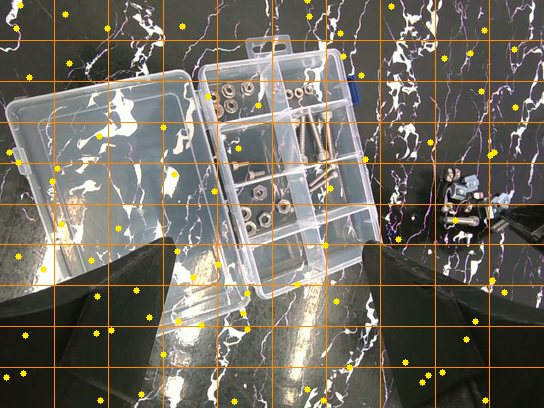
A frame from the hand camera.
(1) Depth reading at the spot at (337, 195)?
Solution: I'd estimate 34.7 cm.
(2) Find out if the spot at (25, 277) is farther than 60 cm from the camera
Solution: nope
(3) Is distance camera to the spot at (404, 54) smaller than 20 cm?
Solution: nope
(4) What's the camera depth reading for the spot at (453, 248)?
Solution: It's roughly 41.1 cm from the lens.
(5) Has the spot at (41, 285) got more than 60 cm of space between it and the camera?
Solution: nope
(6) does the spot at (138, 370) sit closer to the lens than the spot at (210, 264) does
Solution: yep
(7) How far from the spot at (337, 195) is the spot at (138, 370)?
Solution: approx 26.9 cm
